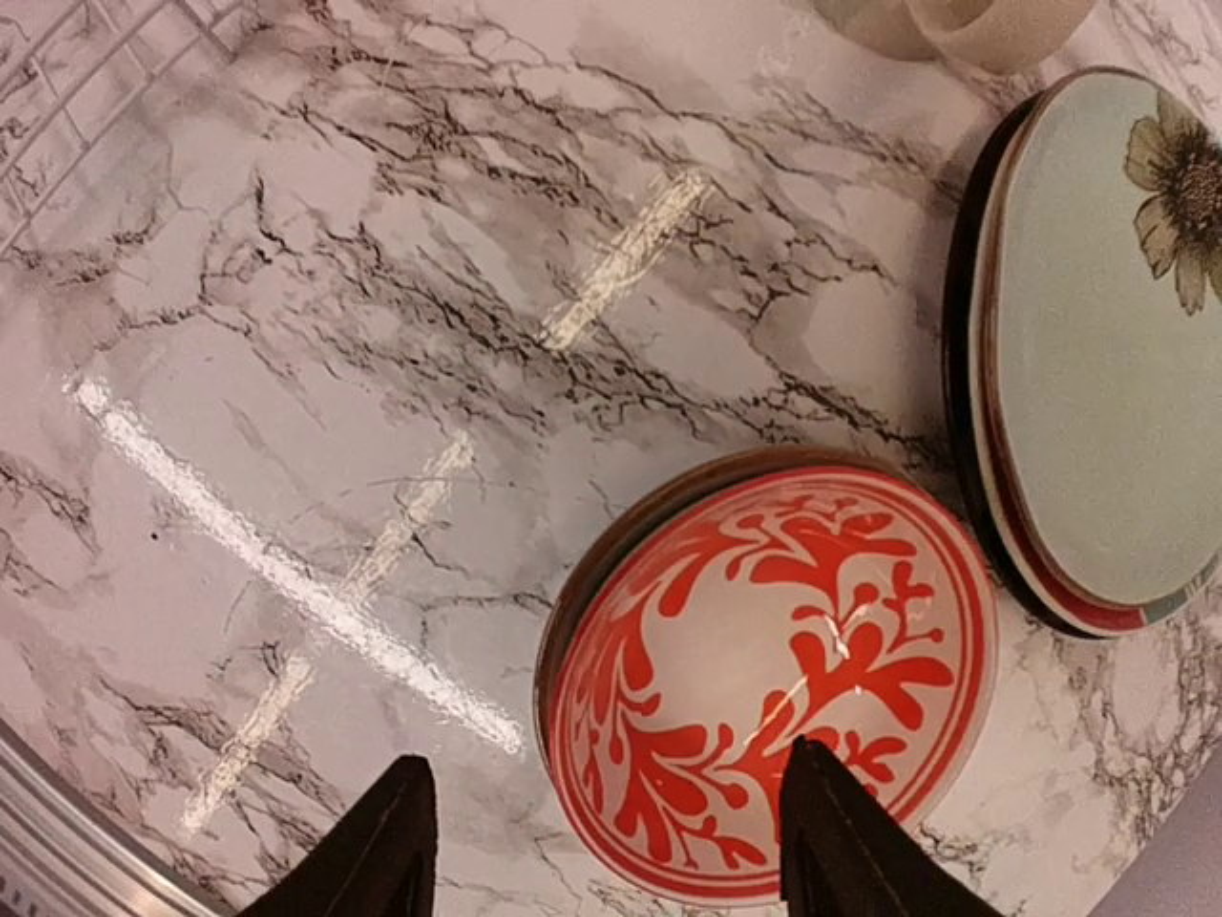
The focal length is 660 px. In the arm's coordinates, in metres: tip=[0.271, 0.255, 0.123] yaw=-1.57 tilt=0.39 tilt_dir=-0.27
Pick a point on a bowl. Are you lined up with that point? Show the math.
Bowl: pixel (764, 669)
Spot straight below the gripper: (578, 679)
Error right in the picture ≈ 0.058 m
Error up in the picture ≈ -0.018 m
Picture right, in the arm's axes = (cos(yaw), sin(yaw)) = (cos(-1.57), sin(-1.57)) = (0.001, -1.000)
Picture up, in the arm's axes = (-sin(yaw), cos(yaw)) = (1.000, 0.001)
Move = error right × picture right + error up × picture up = 0.058 × (0.001, -1.000) + (-0.018) × (1.000, 0.001) = (-0.018, -0.058) m
New position = tip + move = (0.271, 0.255) + (-0.018, -0.058) = (0.253, 0.197) m
Distance to move = √((-0.018)² + (-0.058)²) = 0.061 m
Lined up (within 0.02 m)? 0.061 ≥ 0.02, so no
